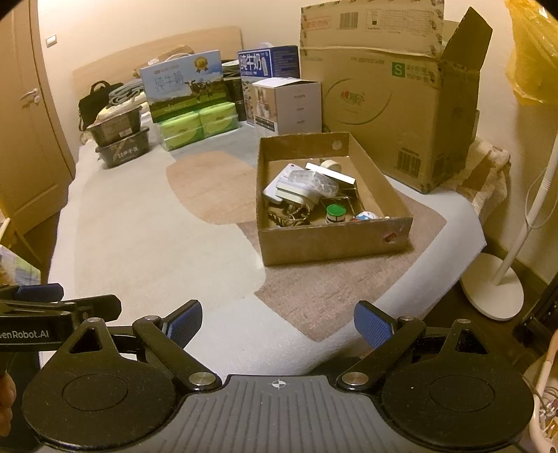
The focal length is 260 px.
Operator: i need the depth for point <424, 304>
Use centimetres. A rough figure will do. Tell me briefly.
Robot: About 35cm.
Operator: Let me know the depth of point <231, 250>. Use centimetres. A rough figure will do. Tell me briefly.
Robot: 40cm or so.
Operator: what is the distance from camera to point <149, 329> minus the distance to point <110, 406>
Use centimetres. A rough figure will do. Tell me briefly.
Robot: The gap is 4cm.
